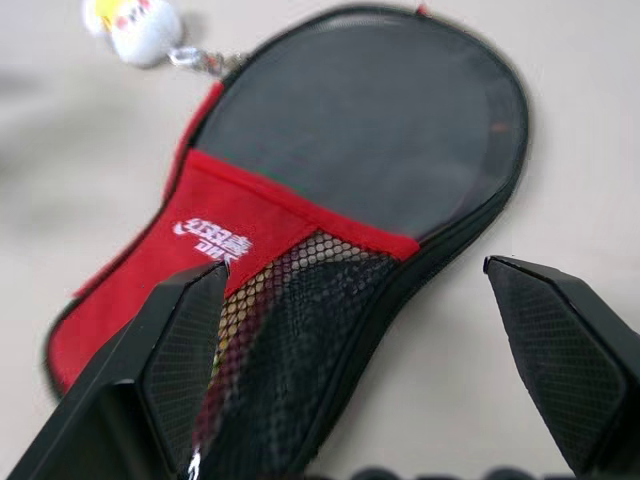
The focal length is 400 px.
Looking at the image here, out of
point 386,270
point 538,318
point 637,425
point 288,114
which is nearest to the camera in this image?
point 637,425

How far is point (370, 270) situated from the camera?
169 mm

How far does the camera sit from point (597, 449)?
6.3 cm

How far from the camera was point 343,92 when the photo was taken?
9.43 inches

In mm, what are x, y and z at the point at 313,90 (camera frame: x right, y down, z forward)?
(-1, -92, 243)

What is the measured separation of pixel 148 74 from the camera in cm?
29.5

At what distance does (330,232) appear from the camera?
0.183 meters

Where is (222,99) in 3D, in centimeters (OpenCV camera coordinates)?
(-5.7, -8.7, 24.4)

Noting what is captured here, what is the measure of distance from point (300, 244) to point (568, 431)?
127mm

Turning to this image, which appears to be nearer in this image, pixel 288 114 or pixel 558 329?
pixel 558 329

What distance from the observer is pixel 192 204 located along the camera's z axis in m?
0.197

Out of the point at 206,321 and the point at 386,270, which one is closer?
the point at 206,321

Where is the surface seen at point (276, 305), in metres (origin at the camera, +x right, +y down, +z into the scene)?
(-0.016, 0.028, 0.167)

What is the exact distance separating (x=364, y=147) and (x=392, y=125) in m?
0.022

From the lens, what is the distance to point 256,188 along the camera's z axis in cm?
19.7

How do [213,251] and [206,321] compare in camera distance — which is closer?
[206,321]

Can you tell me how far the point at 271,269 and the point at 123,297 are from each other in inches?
2.68

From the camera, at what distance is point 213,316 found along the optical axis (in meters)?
0.092

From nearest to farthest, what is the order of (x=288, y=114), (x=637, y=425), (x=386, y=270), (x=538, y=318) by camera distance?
(x=637, y=425) → (x=538, y=318) → (x=386, y=270) → (x=288, y=114)

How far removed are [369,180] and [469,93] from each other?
83 millimetres

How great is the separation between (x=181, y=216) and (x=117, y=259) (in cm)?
3.7

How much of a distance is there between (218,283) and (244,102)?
175 mm

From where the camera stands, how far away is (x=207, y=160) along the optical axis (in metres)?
0.212
